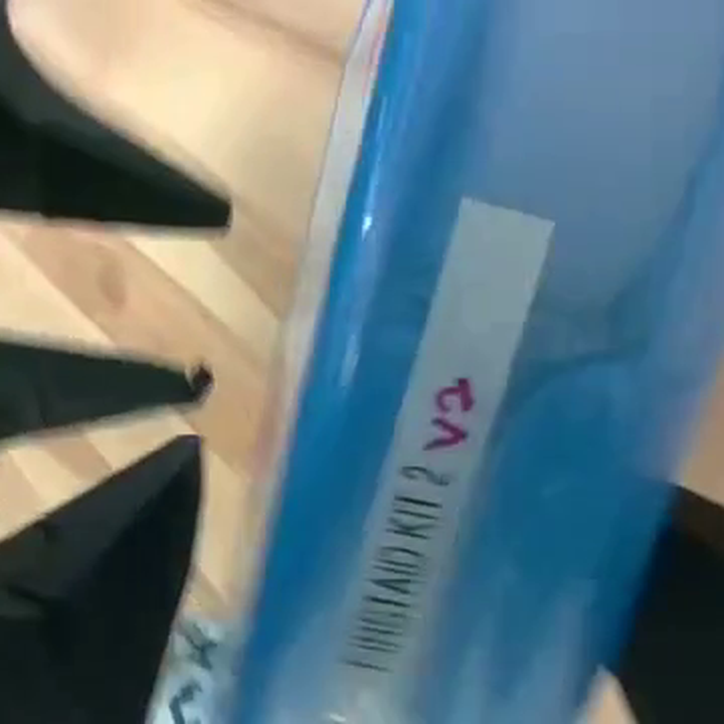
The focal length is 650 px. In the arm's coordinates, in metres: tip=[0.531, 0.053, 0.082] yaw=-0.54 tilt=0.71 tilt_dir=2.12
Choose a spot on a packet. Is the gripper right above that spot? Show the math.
Packet: pixel (531, 363)
Where the gripper would land: (554, 420)
Error right in the image ≈ 0.033 m, after correcting for the viewing angle (in raw pixels, the point is left of the landing spot)
Error up in the image ≈ 0.021 m
Image right, in the arm's axes = (cos(yaw), sin(yaw)) = (cos(-0.54), sin(-0.54)) = (0.858, -0.514)
Image up, in the arm's axes = (-sin(yaw), cos(yaw)) = (0.514, 0.858)
Move = error right × image right + error up × image up = 0.033 × (0.858, -0.514) + 0.021 × (0.514, 0.858) = (0.039, 0.001) m
New position = tip + move = (0.531, 0.053) + (0.039, 0.001) = (0.570, 0.054) m
Distance to move = √(0.039² + 0.001²) = 0.039 m
Lined up (within 0.02 m)? 0.039 ≥ 0.02, so no
